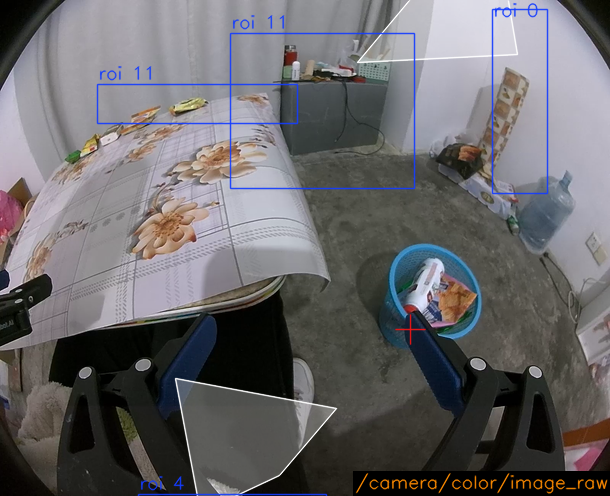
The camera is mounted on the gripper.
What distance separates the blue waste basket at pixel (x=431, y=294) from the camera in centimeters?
Around 47.9 cm.
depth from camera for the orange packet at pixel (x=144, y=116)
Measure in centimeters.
Around 42.9 cm.
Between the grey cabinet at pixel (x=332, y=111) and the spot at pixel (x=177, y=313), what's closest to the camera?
The spot at pixel (x=177, y=313).
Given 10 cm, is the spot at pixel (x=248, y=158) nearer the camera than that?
No.
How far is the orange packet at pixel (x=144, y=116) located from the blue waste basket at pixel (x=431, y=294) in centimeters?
Around 84.4 cm.
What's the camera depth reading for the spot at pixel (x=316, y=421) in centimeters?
Around 48.2 cm.
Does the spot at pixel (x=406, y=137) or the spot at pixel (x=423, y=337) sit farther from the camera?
The spot at pixel (x=406, y=137).
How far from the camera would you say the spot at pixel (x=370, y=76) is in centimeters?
Around 100.6 cm.
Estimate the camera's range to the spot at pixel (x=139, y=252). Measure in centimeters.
Around 19.0 cm.
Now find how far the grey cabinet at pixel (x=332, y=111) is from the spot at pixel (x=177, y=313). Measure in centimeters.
Around 118.7 cm.
